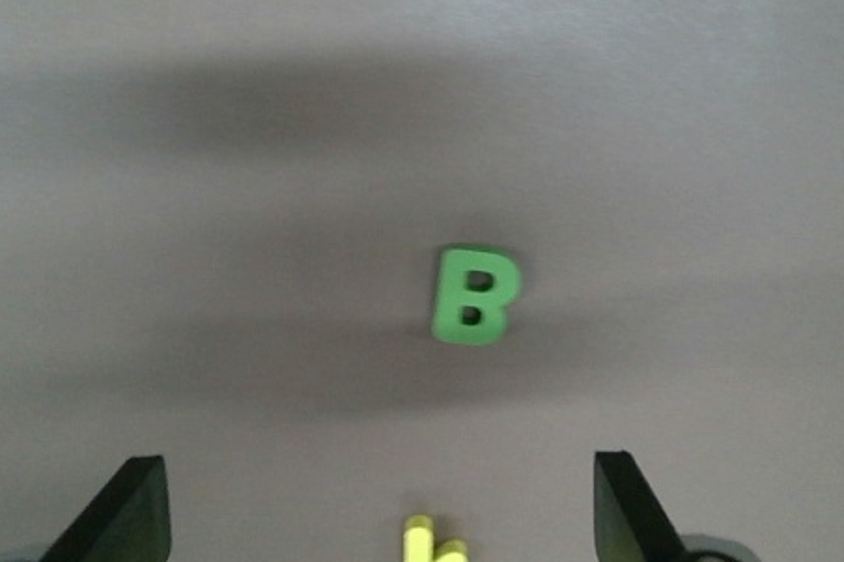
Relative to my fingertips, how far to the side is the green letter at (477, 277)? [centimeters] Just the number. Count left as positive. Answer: -2.7
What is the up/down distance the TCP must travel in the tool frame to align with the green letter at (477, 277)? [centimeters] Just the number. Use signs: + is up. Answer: 2.7
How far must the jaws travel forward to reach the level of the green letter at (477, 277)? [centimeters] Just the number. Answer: 7.2
